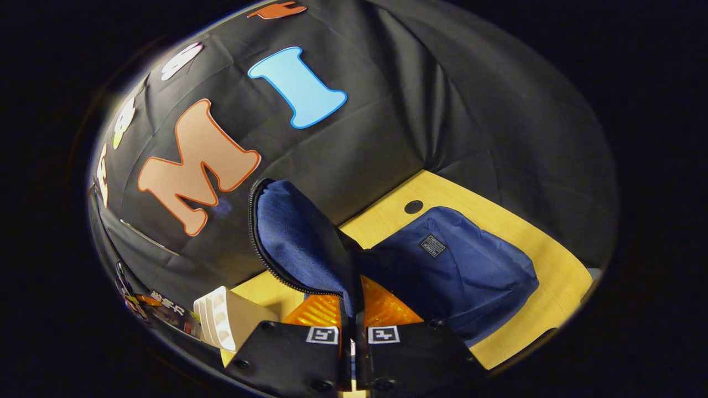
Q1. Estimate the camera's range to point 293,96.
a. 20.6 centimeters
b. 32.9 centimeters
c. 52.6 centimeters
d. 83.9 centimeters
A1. b

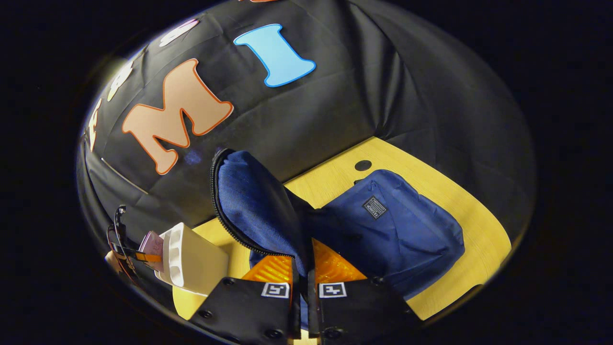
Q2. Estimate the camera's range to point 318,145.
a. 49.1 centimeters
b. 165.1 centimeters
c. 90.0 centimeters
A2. a

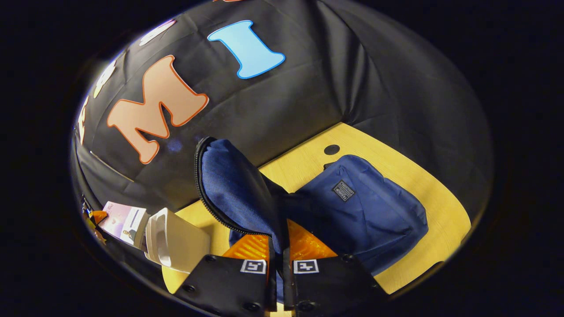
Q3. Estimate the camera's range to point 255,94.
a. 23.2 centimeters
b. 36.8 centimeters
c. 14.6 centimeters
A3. b

